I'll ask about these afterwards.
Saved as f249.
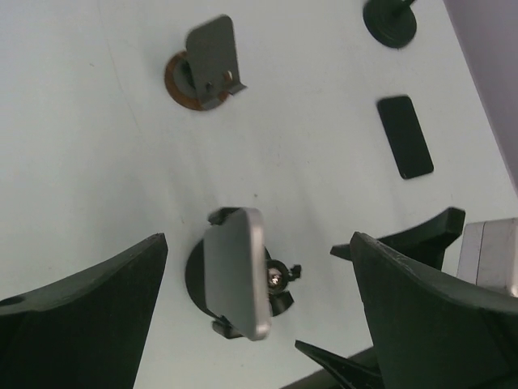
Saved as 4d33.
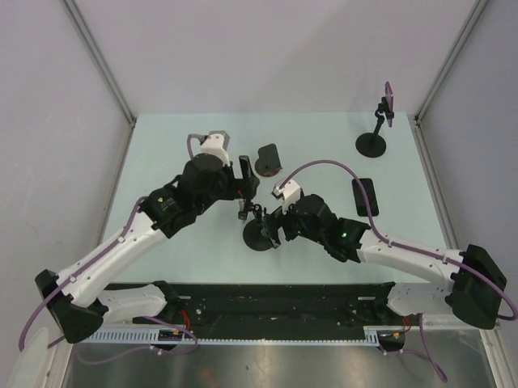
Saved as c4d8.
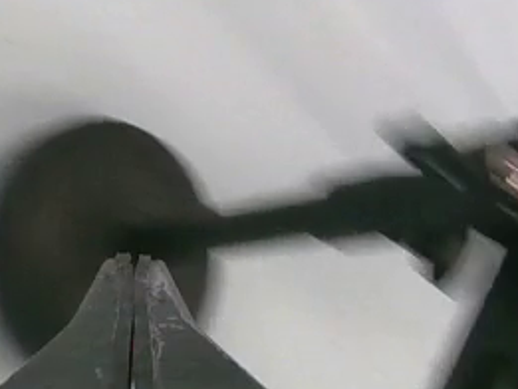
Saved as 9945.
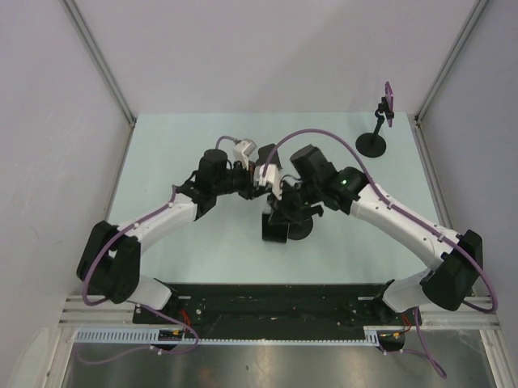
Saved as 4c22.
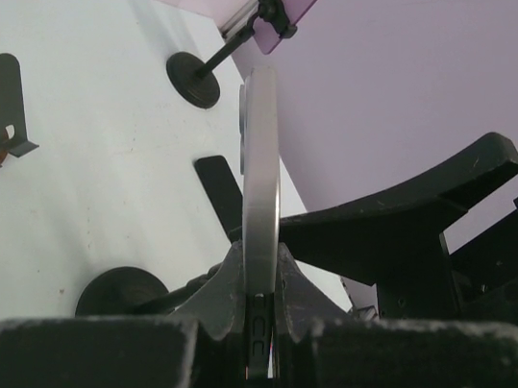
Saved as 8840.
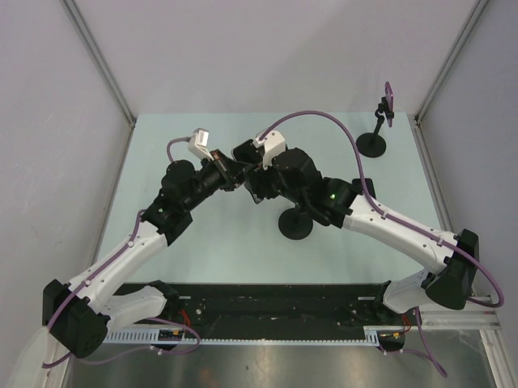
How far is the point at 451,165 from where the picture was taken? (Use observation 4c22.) 6.5 inches.
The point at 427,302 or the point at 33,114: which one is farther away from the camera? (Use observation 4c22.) The point at 33,114.
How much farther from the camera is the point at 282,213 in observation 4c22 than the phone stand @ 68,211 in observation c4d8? 16.3 inches.
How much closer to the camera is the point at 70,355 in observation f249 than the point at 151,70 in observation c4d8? 11.7 inches.
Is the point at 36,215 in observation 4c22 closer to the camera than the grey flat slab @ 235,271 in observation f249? No.
